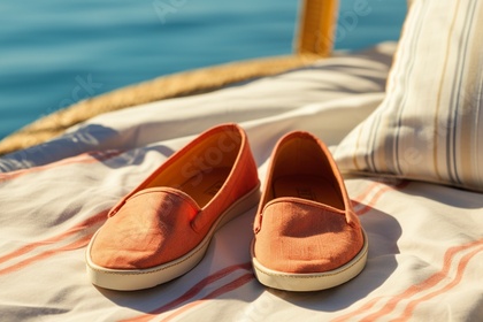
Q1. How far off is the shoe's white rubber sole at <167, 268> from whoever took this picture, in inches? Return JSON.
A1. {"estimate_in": 37.5}

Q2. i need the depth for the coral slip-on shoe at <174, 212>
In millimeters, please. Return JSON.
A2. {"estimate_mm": 983}

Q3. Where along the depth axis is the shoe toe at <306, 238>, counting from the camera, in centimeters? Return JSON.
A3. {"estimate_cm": 96.2}

